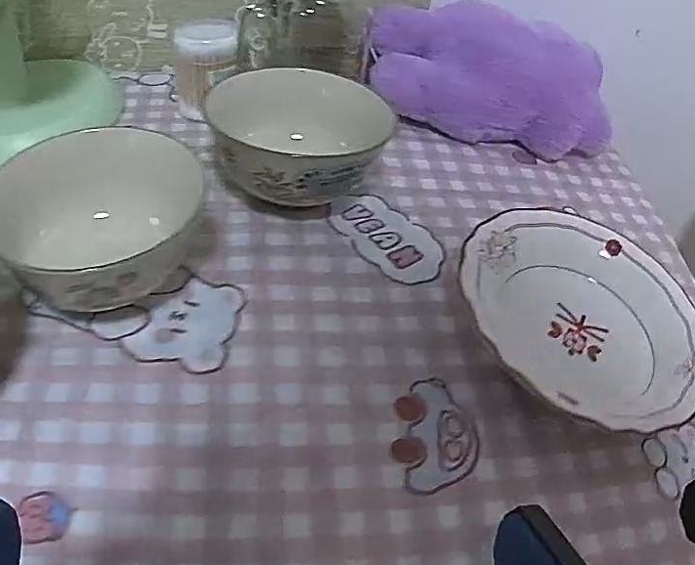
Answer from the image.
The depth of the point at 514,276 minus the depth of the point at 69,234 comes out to 60 mm.
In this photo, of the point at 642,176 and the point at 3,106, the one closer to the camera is the point at 3,106.
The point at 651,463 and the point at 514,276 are 149 mm apart.
